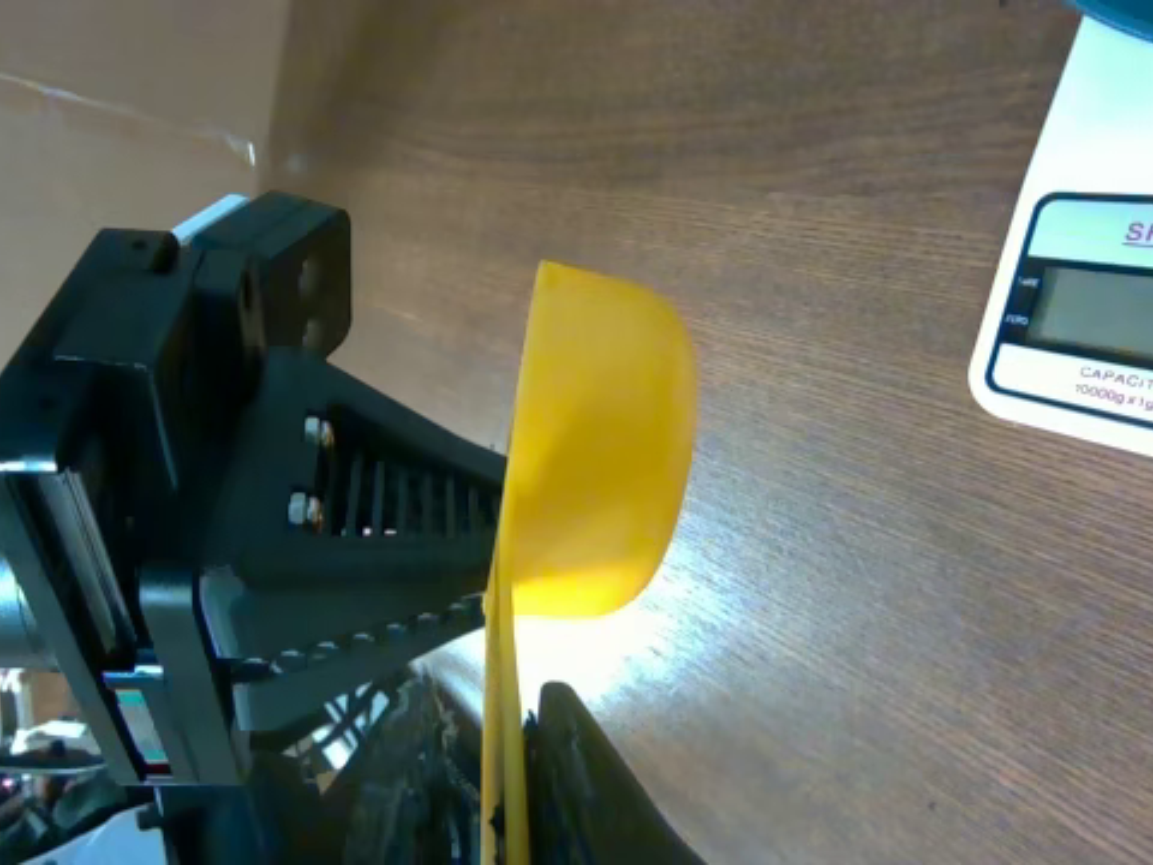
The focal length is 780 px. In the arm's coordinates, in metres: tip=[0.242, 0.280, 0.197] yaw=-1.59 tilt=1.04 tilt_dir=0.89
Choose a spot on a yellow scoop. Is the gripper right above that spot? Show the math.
Yellow scoop: at (604, 431)
Spot straight below the gripper: (1088, 613)
Error right in the picture ≈ -0.012 m
Error up in the picture ≈ 0.039 m
Picture right, in the arm's axes = (cos(yaw), sin(yaw)) = (cos(-1.59), sin(-1.59)) = (-0.019, -1.000)
Picture up, in the arm's axes = (-sin(yaw), cos(yaw)) = (1.000, -0.019)
Move = error right · picture right + error up · picture up = -0.012 · (-0.019, -1.000) + 0.039 · (1.000, -0.019) = (0.039, 0.011) m
New position = tip + move = (0.242, 0.280) + (0.039, 0.011) = (0.281, 0.291) m
Distance to move = √(0.039² + 0.011²) = 0.041 m
Lined up (within 0.02 m)? 0.041 ≥ 0.02, so no
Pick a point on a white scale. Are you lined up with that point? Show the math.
White scale: at (1120, 347)
Spot straight below the gripper: (1088, 613)
Error right in the picture ≈ 0.018 m
Error up in the picture ≈ 0.070 m
Picture right, in the arm's axes = (cos(yaw), sin(yaw)) = (cos(-1.59), sin(-1.59)) = (-0.019, -1.000)
Picture up, in the arm's axes = (-sin(yaw), cos(yaw)) = (1.000, -0.019)
Move = error right · picture right + error up · picture up = 0.018 · (-0.019, -1.000) + 0.070 · (1.000, -0.019) = (0.070, -0.019) m
New position = tip + move = (0.242, 0.280) + (0.070, -0.019) = (0.312, 0.261) m
Distance to move = √(0.070² + (-0.019)²) = 0.073 m
Lined up (within 0.02 m)? 0.073 ≥ 0.02, so no
